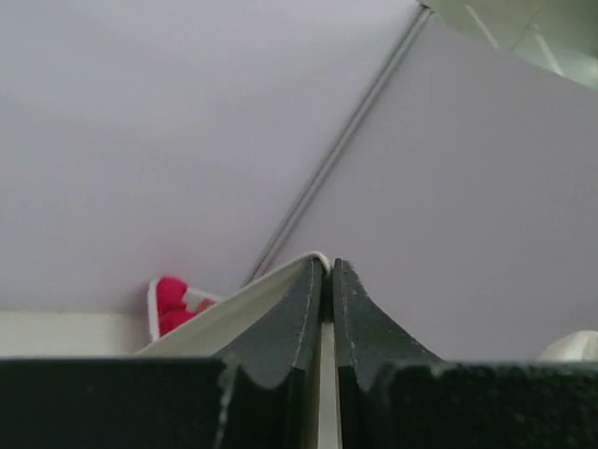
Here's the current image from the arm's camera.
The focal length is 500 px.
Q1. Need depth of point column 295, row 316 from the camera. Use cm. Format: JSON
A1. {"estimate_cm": 9.7}

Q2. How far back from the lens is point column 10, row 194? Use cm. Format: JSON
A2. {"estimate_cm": 84.0}

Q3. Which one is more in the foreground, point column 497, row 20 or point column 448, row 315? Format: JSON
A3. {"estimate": "point column 448, row 315"}

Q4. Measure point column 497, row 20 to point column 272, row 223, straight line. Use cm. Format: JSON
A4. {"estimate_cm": 242.6}

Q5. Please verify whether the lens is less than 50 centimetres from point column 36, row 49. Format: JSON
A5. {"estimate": false}

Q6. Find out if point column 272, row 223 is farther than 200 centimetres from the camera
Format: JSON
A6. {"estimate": false}

